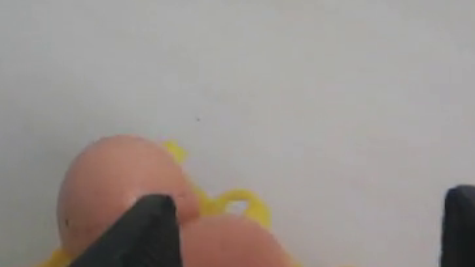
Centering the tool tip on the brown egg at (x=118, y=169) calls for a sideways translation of 5.7 cm to the left.
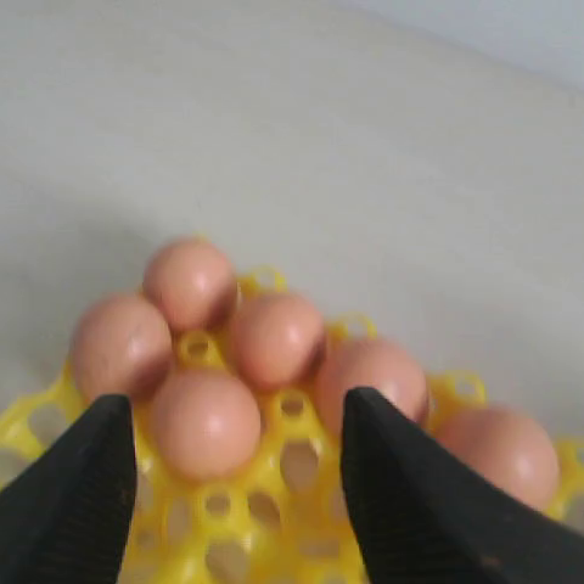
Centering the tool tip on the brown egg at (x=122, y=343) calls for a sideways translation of 4.0 cm to the left.
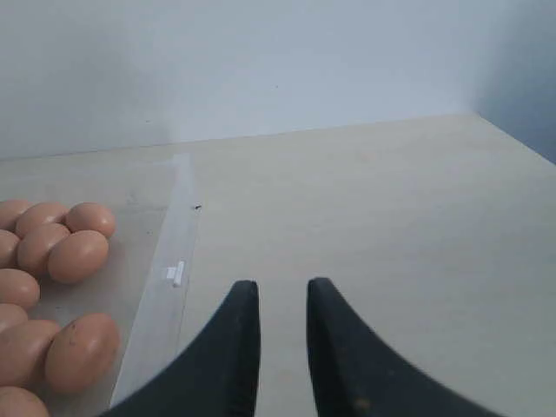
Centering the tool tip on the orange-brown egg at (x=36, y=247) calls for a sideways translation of 22.6 cm to the left.
